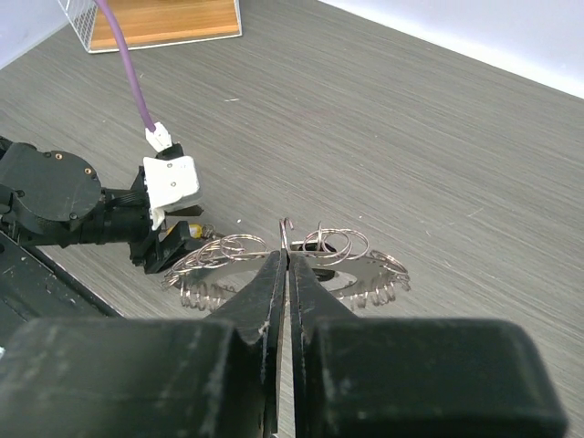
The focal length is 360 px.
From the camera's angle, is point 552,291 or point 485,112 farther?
point 485,112

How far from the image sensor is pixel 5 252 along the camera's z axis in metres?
0.493

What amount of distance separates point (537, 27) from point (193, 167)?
0.636 metres

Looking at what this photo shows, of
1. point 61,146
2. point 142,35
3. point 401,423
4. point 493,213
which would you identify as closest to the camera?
point 401,423

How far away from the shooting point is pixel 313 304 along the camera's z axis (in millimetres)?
91

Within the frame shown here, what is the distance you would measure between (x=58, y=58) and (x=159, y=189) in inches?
22.34

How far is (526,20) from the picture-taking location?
599mm

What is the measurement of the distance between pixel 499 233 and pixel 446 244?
3.15 inches

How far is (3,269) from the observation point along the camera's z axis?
1.581ft

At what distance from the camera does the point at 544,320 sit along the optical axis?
0.439 m

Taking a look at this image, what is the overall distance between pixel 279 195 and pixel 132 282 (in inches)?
9.17

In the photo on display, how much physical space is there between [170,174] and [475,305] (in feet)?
1.294

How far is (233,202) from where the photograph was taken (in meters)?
0.524

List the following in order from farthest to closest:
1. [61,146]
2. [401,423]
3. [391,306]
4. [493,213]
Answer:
[61,146] → [493,213] → [391,306] → [401,423]

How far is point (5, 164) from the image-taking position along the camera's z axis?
0.277 metres

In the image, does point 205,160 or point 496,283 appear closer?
point 496,283

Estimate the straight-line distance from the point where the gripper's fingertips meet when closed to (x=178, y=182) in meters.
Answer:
0.208

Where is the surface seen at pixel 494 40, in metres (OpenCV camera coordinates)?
(0.368, -0.326, 0.647)

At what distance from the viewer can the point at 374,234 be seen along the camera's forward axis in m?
0.496

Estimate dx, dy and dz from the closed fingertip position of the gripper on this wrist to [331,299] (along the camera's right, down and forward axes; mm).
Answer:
(13, 3, -56)

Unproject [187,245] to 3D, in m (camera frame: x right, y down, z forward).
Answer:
(-0.116, 0.030, 0.392)

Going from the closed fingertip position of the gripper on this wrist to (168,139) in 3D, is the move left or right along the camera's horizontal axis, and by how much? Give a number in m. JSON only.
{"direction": "left", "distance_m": 0.114}

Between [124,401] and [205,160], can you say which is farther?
[205,160]

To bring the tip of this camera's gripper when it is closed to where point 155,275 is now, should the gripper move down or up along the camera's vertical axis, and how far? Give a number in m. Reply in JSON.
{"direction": "down", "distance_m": 0.057}

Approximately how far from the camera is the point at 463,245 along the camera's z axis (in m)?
0.488

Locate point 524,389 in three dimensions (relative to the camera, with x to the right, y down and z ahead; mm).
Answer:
(20, 15, 31)

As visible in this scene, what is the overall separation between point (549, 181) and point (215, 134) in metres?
0.525
